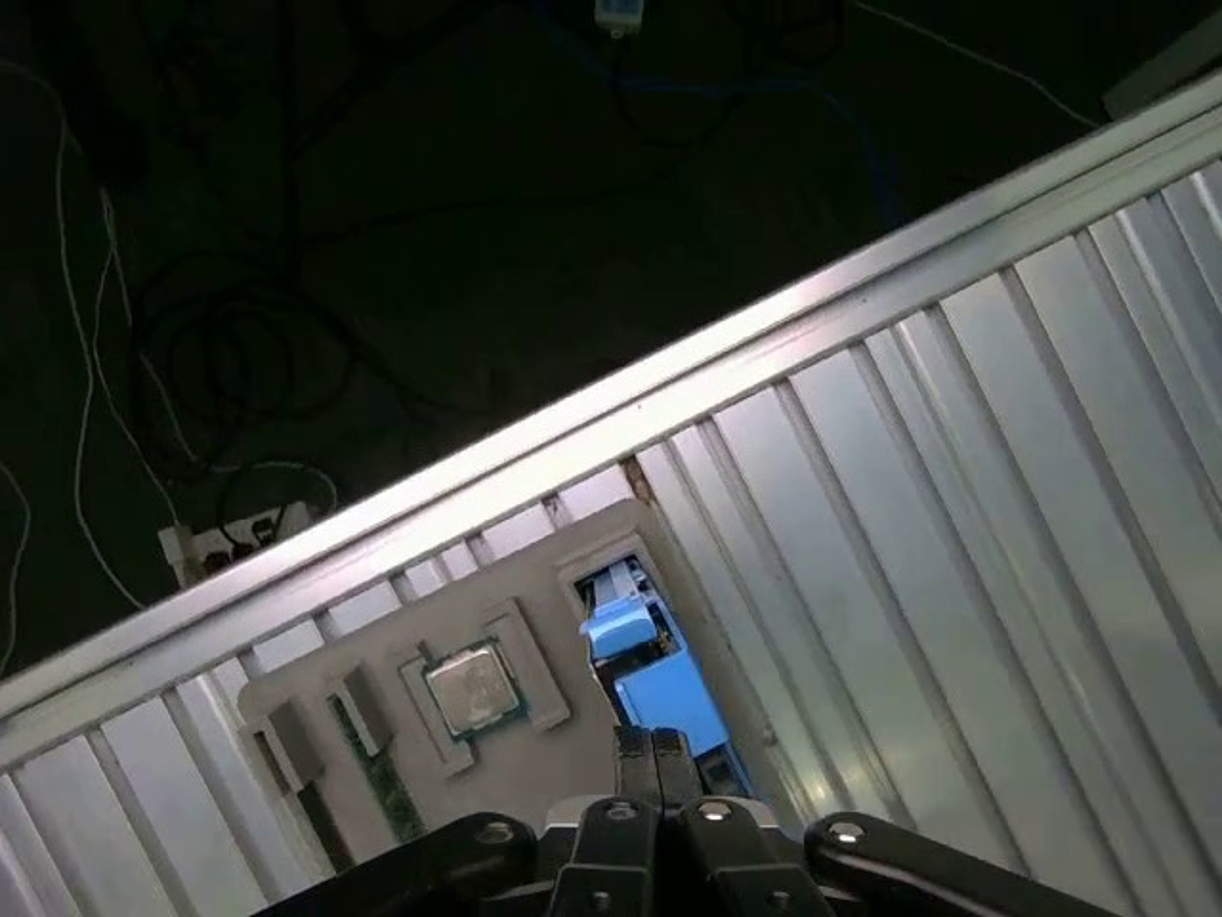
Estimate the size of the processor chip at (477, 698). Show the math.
Actual span ~ 3.4 cm
Opposite edges: (456, 656), (490, 724)
Span in the image = sqrt((490 - 456)**2 + (724 - 656)**2) = 76 px
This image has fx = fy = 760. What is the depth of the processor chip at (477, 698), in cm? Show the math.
Depth = focal length * actual span / span in the image = 760 * 3.4 / 76 = 34.0 cm
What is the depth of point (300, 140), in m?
1.161
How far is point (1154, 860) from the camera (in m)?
0.357
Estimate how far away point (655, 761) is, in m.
0.145
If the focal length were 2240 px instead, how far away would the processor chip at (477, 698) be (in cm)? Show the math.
Depth = focal length * actual span / span in the image = 2240 * 3.4 / 76 = 100.2 cm
